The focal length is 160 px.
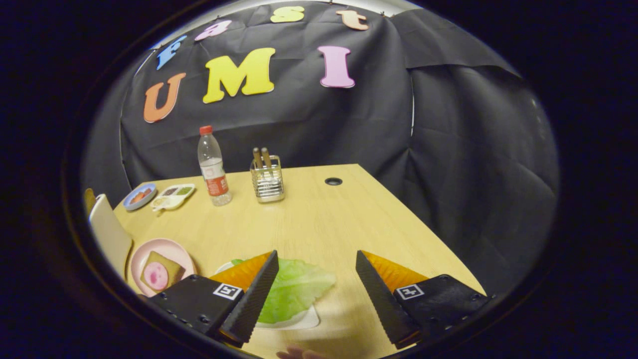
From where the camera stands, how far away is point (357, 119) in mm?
698

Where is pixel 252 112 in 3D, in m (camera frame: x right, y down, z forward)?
(-0.313, -0.357, 0.596)

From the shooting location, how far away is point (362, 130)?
72.4cm

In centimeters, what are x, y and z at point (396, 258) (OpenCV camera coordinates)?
(12.4, 14.8, 22.4)

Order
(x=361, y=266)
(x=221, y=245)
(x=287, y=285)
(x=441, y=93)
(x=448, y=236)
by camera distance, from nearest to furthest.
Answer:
(x=361, y=266) → (x=287, y=285) → (x=221, y=245) → (x=441, y=93) → (x=448, y=236)

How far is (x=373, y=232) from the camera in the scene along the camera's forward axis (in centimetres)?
29.6

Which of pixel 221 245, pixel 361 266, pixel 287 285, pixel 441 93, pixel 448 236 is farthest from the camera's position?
pixel 448 236

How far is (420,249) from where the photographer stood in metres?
0.235

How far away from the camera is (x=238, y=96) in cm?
54.3

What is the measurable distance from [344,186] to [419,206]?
0.495 meters

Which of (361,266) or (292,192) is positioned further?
(292,192)

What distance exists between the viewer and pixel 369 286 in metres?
0.098

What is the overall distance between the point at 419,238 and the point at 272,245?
289 mm

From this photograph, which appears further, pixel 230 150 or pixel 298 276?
pixel 230 150

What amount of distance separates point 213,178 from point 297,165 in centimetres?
46.2

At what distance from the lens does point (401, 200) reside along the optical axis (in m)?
0.842

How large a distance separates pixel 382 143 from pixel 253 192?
2.106 feet

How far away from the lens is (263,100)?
58.3 cm

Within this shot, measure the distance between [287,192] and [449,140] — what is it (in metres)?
0.678

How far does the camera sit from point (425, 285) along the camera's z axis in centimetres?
6.0

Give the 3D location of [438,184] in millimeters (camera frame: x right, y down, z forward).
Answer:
(521, 6, 589)

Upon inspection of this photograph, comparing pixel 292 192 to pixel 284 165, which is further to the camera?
pixel 284 165

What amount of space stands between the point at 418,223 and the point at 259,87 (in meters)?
0.814
